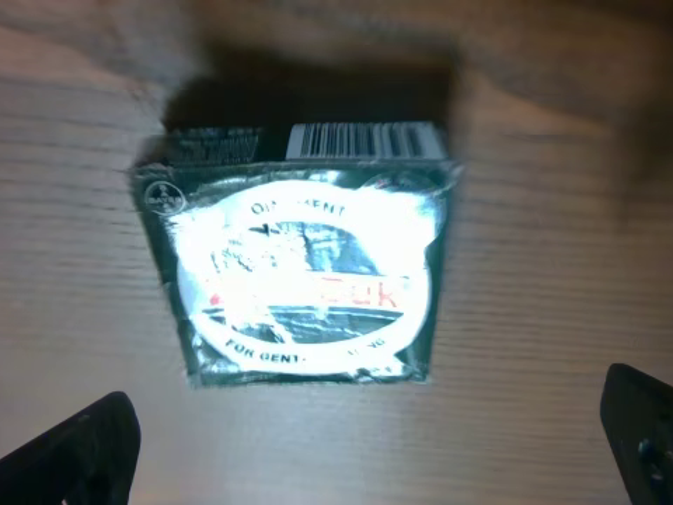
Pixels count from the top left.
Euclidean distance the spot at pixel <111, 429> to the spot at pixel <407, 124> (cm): 8.4
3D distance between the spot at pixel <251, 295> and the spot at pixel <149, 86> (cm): 5.1
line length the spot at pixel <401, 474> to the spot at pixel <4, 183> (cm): 17.5
